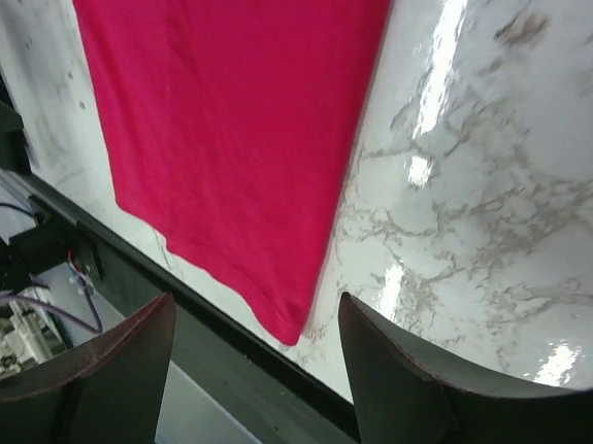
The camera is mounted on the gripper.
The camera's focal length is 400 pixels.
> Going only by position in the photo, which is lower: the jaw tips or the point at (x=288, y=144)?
In the photo, the jaw tips appear lower than the point at (x=288, y=144).
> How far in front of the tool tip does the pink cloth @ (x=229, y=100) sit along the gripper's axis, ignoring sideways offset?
11.9 centimeters or so.
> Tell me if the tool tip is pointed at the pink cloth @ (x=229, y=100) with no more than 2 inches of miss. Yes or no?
Yes
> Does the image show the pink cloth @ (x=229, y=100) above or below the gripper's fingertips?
The pink cloth @ (x=229, y=100) appears above the gripper's fingertips in the image.
